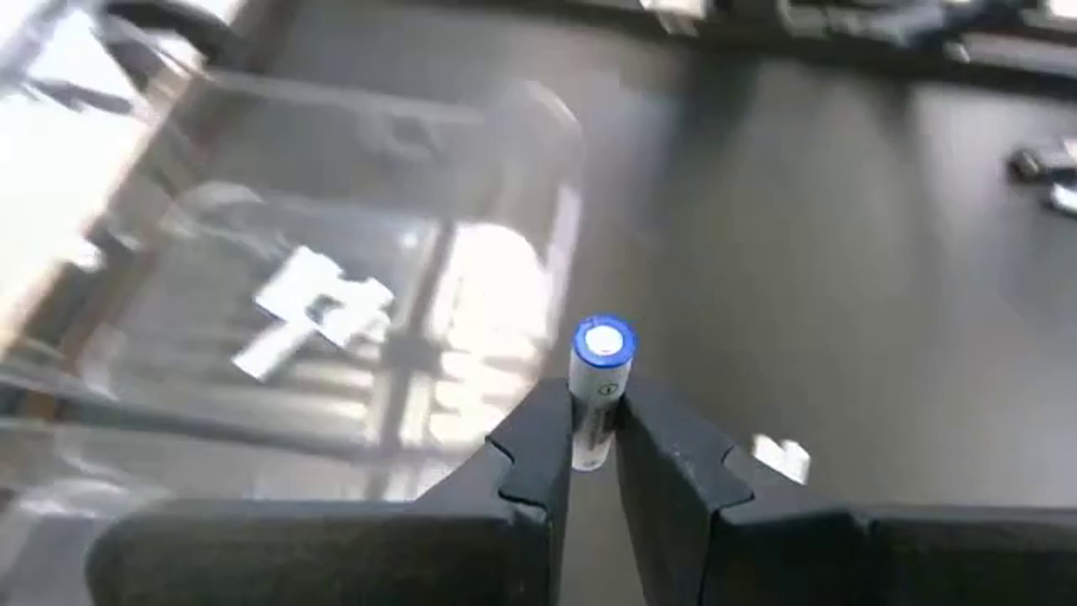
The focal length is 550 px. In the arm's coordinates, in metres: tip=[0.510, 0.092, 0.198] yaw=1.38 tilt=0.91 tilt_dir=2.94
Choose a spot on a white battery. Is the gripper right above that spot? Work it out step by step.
White battery: pixel (603, 342)
Spot straight below the gripper: (593, 403)
Offset right in the image ≈ 0.000 m
Offset up in the image ≈ 0.000 m
Image right, in the arm's axes = (cos(yaw), sin(yaw)) = (cos(1.38), sin(1.38)) = (0.190, 0.982)
Image up, in the arm's axes = (-sin(yaw), cos(yaw)) = (-0.982, 0.190)
Move = offset right × image right + offset up × image up = 0.000 × (0.190, 0.982) + 0.000 × (-0.982, 0.190) = (0.000, 0.000) m
New position = tip + move = (0.510, 0.092) + (0.000, 0.000) = (0.510, 0.092) m
Distance to move = √(0.000² + 0.000²) = 0.000 m
Lined up (within 0.02 m)? 0.000 < 0.02, so yes
